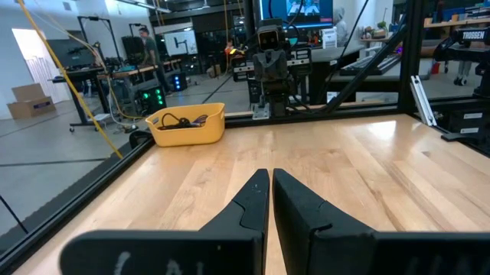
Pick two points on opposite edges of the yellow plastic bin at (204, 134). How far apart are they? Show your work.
Real size ≈ 19.5 cm
Edge pixels: (149, 128), (223, 122)
Size in pixels = sqrt((223 - 149)^2 + (128 - 122)^2) = 74 px
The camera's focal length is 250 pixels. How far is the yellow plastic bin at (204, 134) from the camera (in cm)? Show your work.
Distance = focal length * real size / size in pixels = 250 * 19.5 / 74 = 65.9 cm
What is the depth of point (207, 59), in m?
5.621
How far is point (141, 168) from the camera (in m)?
0.568
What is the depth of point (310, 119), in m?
0.737
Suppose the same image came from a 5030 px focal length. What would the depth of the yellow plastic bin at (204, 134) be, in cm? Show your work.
Distance = focal length * real size / size in pixels = 5030 * 19.5 / 74 = 1325.5 cm
